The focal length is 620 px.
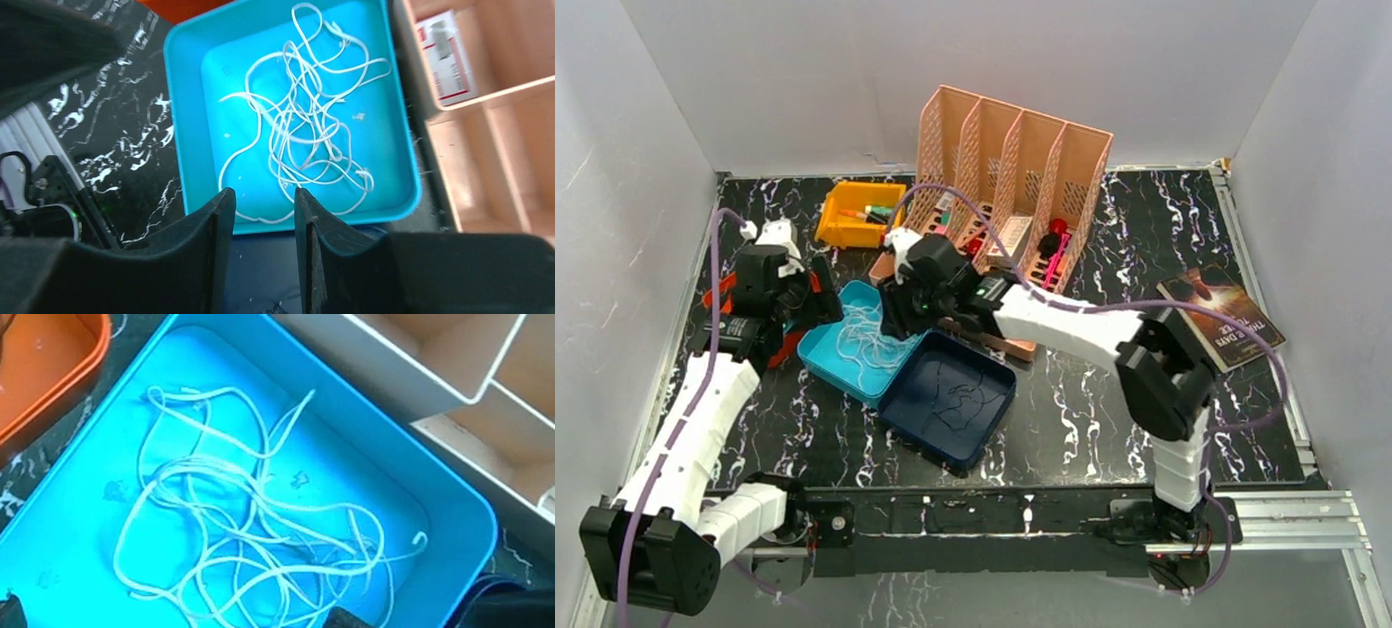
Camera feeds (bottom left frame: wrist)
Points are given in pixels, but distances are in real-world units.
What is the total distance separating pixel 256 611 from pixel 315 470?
8.1cm

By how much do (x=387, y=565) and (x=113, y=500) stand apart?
153mm

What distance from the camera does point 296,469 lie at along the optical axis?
1.108 feet

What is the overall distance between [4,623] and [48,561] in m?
0.18

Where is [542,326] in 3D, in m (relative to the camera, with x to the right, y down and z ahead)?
(0.118, -0.064, 0.310)

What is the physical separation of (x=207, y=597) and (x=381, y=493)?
0.11 m

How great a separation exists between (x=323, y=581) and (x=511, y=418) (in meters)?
0.12

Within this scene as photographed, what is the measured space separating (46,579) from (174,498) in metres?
0.07

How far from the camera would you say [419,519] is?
35.9 centimetres

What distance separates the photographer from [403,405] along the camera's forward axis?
0.989ft

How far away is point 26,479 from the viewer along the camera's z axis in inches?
11.56

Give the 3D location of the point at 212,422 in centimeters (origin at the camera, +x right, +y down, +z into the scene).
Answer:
(-3.5, -2.5, 32.5)

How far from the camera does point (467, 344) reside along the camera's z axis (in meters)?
0.31

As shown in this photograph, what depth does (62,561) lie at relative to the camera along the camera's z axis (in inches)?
11.53

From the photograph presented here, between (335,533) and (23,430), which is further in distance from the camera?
(335,533)

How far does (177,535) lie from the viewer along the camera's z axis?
12.33 inches

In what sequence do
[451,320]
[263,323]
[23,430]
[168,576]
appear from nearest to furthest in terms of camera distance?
[23,430] → [263,323] → [168,576] → [451,320]

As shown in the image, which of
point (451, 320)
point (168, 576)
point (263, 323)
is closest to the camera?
point (263, 323)

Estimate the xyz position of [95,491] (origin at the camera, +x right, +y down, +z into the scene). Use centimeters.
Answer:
(-9.1, 1.0, 30.1)

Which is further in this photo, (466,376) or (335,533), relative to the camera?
(335,533)

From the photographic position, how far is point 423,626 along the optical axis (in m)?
0.30

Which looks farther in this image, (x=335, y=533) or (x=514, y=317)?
(x=335, y=533)

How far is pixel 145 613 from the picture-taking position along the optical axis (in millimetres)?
304
